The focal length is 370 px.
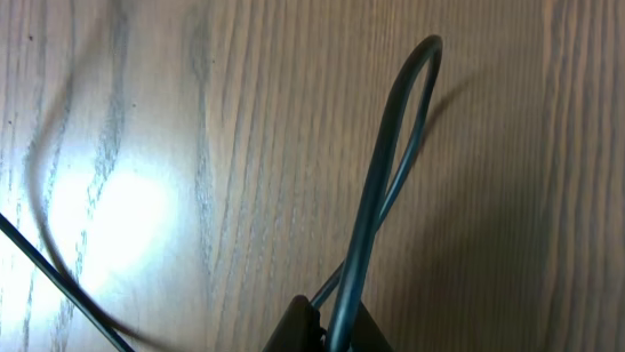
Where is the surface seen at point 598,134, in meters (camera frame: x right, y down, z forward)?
(0.168, -0.025, 0.211)

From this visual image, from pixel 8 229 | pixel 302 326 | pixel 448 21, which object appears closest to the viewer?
pixel 302 326

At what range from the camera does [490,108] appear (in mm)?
207

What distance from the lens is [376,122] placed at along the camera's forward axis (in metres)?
0.20

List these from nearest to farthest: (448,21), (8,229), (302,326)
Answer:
1. (302,326)
2. (8,229)
3. (448,21)

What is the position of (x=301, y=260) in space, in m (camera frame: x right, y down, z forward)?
(-0.006, 0.044, 0.193)

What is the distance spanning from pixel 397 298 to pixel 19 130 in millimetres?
209

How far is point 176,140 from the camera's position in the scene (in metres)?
0.19

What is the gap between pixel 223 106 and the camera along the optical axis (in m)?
0.20

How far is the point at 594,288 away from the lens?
0.20 m

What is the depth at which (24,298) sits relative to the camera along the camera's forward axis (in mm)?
181

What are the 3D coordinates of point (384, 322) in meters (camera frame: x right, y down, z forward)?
(0.038, 0.078, 0.193)

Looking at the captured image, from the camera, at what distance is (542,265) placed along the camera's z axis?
0.20 m

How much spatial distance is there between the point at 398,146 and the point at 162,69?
0.13 metres

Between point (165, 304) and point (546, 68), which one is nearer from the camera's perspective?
point (165, 304)

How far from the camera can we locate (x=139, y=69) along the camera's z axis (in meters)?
0.19

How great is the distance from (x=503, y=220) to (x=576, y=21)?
0.13 m

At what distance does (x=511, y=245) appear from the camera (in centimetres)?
20.2

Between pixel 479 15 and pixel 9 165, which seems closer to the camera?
pixel 9 165

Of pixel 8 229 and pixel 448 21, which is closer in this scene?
pixel 8 229

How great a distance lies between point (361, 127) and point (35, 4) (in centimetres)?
17.6

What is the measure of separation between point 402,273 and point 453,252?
0.03 metres

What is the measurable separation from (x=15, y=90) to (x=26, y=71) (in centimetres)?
1.1
